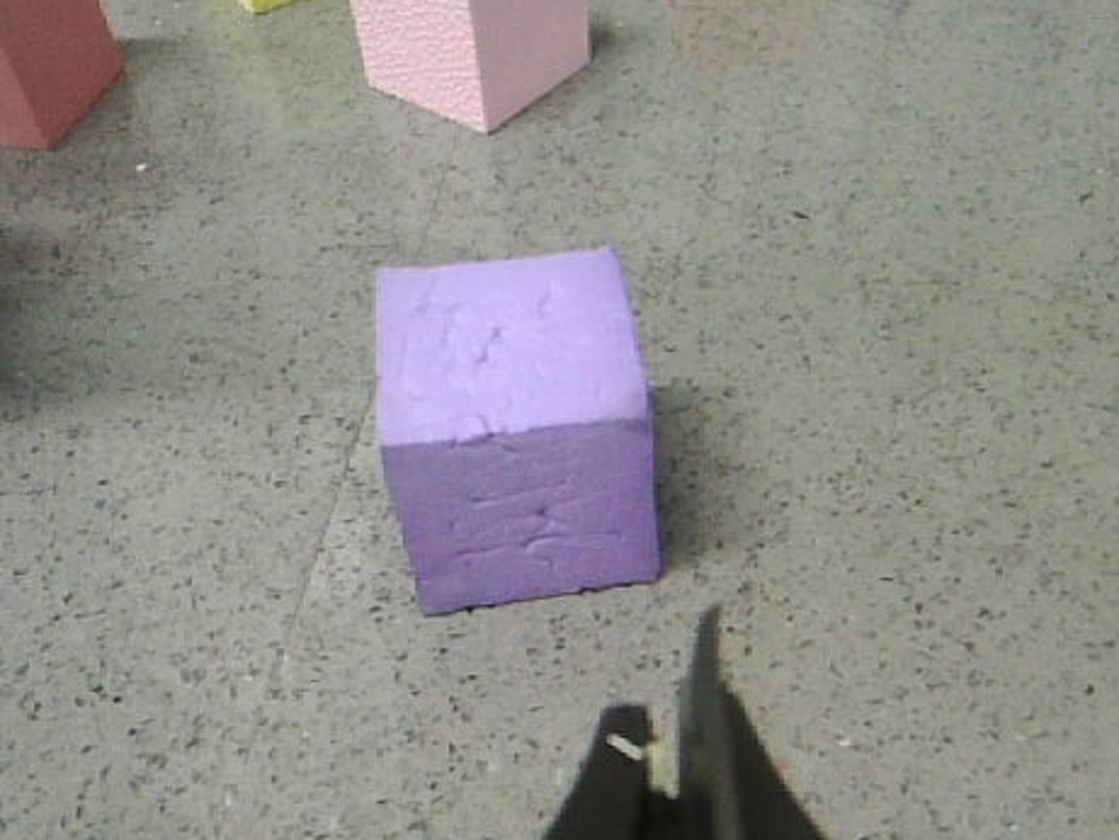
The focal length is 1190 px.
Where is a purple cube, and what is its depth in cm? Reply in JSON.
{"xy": [518, 430], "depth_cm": 25.2}
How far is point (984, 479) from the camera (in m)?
0.316
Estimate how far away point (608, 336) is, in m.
0.271
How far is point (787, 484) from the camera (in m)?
0.316
